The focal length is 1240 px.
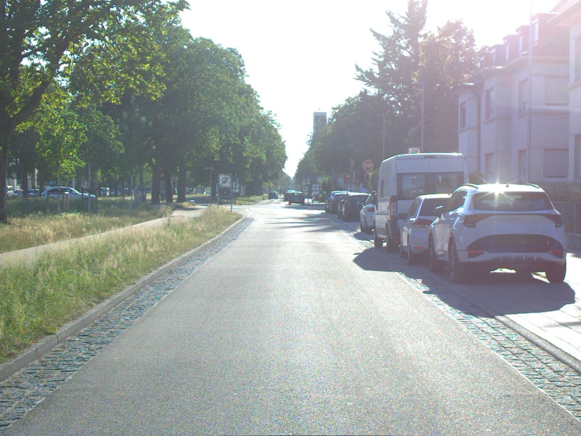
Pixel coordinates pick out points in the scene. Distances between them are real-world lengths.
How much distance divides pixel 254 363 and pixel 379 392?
1.78 m

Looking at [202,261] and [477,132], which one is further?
[477,132]

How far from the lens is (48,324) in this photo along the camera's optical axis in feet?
42.2

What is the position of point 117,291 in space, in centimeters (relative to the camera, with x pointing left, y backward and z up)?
(239, -1727, -101)

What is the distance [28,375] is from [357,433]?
3725 mm

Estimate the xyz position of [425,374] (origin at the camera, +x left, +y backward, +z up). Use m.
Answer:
(-1.15, -10.60, -1.33)

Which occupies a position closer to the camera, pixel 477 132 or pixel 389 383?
pixel 389 383

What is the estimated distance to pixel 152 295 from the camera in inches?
717

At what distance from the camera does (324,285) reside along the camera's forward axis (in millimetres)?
19421

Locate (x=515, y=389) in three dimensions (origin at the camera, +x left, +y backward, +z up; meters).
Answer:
(-1.80, -9.98, -1.37)

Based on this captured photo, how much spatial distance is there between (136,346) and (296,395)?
3.28 metres

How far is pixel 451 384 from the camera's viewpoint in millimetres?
10100

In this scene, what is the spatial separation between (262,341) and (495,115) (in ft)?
160

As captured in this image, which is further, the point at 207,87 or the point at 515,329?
the point at 207,87

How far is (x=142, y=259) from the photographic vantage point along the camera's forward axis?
22.0 metres

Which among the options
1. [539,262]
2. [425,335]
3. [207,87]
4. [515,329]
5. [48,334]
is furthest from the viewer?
[207,87]

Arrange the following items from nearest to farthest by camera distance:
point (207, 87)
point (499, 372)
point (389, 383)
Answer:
point (389, 383)
point (499, 372)
point (207, 87)

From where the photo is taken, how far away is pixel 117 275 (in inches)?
713

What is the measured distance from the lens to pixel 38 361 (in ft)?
36.5

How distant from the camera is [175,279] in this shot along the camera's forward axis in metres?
21.3

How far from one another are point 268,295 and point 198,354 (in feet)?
21.0

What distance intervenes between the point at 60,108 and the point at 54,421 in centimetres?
3084

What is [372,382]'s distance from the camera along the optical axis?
10132mm
